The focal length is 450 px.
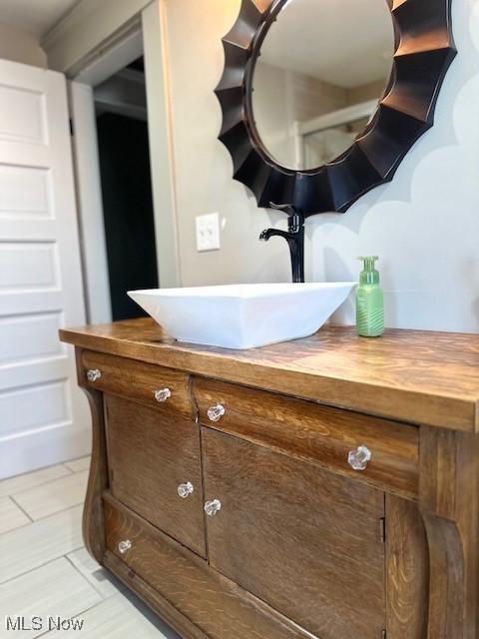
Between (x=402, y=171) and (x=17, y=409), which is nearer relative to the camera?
(x=402, y=171)

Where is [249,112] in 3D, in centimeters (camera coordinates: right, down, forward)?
(3, -64, 140)

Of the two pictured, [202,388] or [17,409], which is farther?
[17,409]

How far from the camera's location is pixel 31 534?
5.74ft

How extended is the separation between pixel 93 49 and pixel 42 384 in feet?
5.30

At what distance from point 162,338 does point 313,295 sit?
41cm

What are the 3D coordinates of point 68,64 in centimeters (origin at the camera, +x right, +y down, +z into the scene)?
(-85, -127, 226)

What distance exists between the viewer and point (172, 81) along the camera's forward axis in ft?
5.53

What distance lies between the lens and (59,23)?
2.21 meters

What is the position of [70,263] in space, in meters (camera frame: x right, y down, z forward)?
(-0.88, -0.29, 2.38)

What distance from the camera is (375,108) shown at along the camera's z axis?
1107 mm

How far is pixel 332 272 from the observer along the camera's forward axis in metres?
1.28

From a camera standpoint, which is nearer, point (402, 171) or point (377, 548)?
point (377, 548)

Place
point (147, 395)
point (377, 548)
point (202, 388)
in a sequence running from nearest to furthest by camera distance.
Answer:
point (377, 548), point (202, 388), point (147, 395)

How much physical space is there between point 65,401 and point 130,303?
3.33 feet

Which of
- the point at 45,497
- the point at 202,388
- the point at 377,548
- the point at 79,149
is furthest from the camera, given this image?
the point at 79,149

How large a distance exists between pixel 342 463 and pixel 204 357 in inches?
13.0

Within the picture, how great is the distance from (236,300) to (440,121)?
0.64 meters

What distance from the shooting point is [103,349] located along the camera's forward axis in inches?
47.4

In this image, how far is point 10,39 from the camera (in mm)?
2307

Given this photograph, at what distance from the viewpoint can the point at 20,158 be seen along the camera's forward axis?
7.18 ft

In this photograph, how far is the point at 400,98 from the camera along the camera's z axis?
105 centimetres

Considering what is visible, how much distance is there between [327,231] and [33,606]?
1.41m
